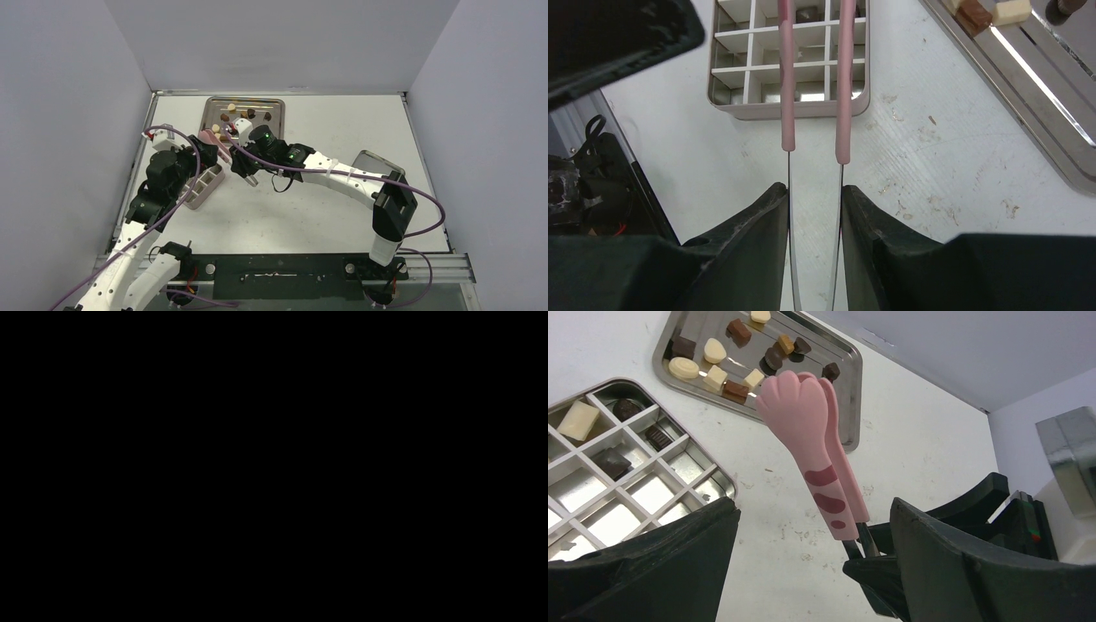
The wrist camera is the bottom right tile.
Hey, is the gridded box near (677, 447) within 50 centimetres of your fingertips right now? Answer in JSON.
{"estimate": true}
